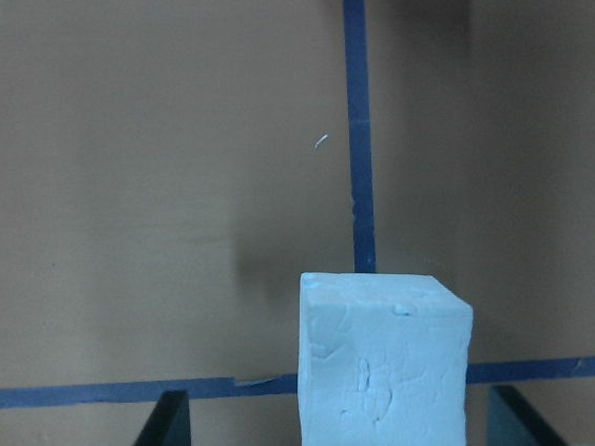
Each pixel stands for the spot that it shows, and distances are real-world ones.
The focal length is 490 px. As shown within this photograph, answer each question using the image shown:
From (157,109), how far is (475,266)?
16.3 centimetres

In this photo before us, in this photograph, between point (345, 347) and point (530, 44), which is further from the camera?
point (530, 44)

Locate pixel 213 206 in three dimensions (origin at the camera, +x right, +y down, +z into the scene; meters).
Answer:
(-0.039, -0.008, 0.226)

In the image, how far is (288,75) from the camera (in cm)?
22.1

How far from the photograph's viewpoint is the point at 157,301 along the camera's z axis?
230 millimetres

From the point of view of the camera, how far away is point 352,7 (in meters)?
0.218

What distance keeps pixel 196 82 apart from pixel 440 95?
110 mm

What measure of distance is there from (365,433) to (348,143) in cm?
12.2

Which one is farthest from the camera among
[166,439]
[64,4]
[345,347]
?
[64,4]

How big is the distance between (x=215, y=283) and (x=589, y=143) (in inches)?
7.23

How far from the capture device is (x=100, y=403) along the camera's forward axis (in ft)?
0.770

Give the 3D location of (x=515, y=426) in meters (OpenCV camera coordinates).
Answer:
(0.056, 0.052, 0.126)

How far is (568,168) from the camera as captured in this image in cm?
22.5

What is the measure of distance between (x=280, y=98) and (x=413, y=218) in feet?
0.270

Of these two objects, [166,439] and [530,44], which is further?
[530,44]

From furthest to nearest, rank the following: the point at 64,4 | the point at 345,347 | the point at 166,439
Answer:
the point at 64,4 > the point at 345,347 > the point at 166,439

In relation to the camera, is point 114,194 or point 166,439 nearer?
point 166,439

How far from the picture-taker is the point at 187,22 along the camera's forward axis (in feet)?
0.716

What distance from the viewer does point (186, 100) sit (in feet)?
0.727

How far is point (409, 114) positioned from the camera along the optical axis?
8.75 inches

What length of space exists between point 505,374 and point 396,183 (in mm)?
106

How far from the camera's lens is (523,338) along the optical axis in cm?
23.2

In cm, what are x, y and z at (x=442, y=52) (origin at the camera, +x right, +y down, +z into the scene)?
(6.5, -7.7, 22.0)
